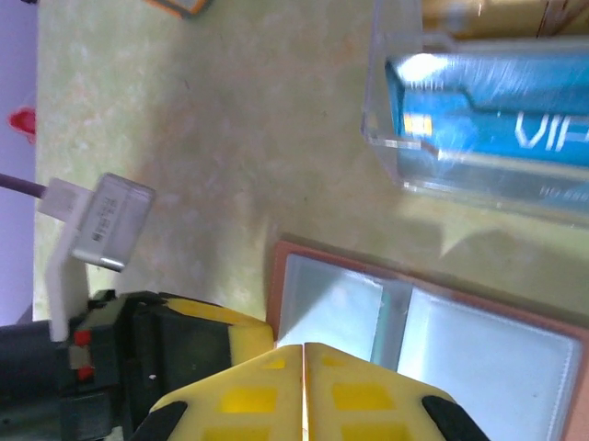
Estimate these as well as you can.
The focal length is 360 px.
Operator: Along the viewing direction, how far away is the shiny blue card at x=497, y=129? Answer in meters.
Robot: Roughly 0.119 meters.
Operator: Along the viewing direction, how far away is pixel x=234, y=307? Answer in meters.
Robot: Roughly 0.244 meters.
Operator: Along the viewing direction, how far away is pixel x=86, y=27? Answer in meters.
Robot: Roughly 0.354 meters.
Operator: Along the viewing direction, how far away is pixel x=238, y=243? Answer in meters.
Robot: Roughly 0.239 meters.
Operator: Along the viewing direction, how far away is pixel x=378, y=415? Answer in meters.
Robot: Roughly 0.059 meters.
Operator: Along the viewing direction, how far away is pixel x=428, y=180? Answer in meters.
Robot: Roughly 0.157 meters.
